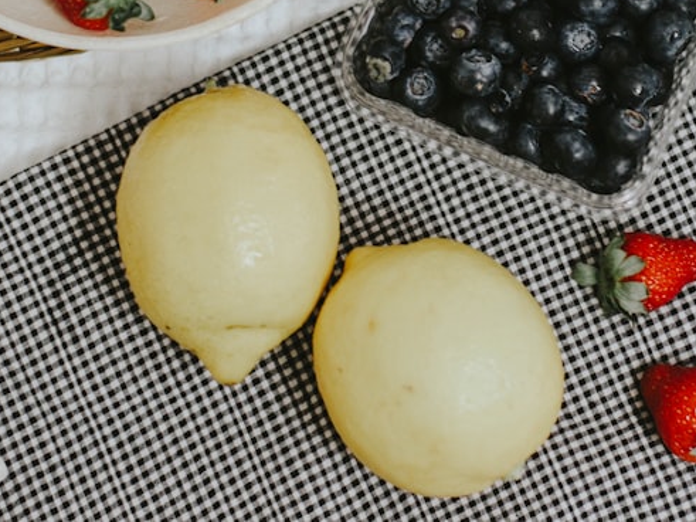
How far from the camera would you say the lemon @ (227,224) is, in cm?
It's 51.3 cm away.
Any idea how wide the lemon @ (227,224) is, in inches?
Around 2.6 in across.
